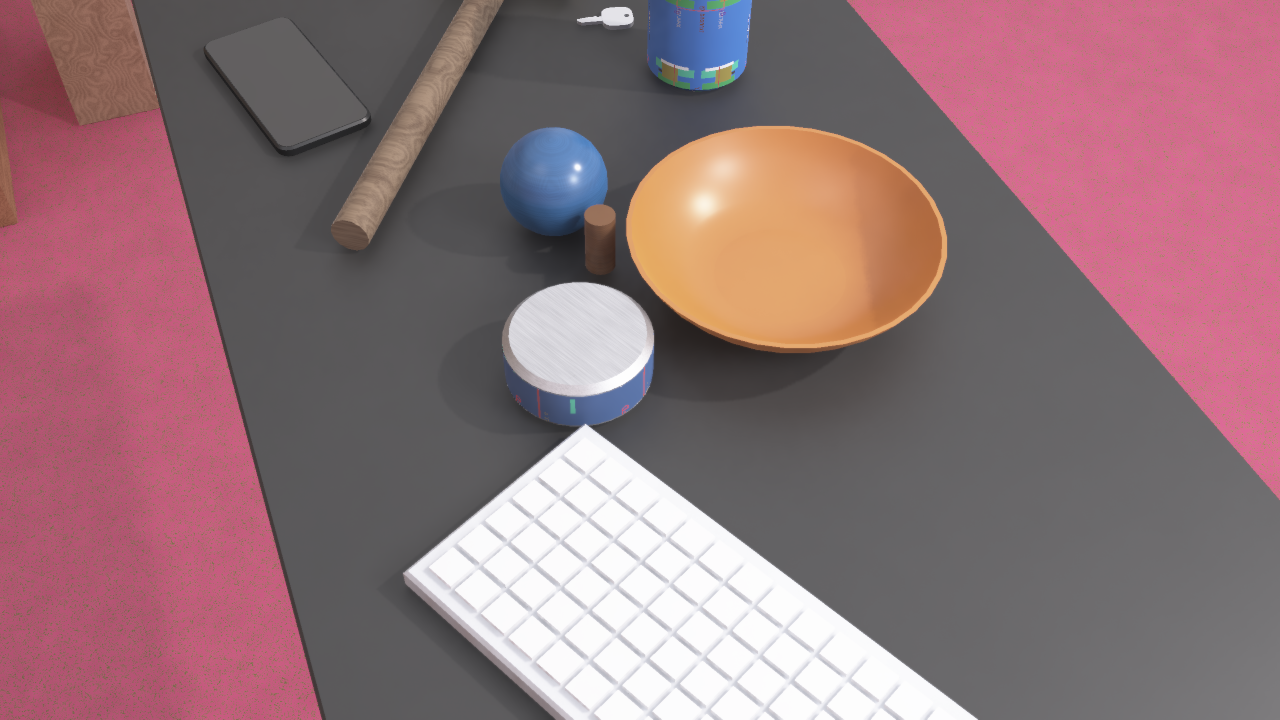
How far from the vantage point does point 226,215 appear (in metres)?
0.843

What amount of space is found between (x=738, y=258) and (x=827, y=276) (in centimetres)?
5.6

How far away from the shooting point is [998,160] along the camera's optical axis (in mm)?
2230

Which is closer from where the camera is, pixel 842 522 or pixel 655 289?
pixel 842 522

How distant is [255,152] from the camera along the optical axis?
88.4 centimetres

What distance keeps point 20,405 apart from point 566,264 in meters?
1.335

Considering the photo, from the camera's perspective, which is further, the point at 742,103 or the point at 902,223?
the point at 742,103

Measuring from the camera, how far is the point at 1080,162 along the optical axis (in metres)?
2.229

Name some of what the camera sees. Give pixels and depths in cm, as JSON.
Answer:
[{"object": "can", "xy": [578, 353], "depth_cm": 72.4}, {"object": "bowl", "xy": [786, 238], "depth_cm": 83.0}]

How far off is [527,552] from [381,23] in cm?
49.0

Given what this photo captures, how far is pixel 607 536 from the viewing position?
672mm

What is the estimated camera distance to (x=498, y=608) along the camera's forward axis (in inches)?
25.22

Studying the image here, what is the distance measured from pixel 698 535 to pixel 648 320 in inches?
5.38

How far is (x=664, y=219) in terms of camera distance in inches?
32.01

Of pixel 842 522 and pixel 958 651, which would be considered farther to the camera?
pixel 842 522

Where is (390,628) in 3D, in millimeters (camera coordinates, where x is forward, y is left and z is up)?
(652, 123, -133)

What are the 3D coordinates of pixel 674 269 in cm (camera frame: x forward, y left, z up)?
(79.8, -2.1, 5.5)

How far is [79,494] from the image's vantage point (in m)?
1.762
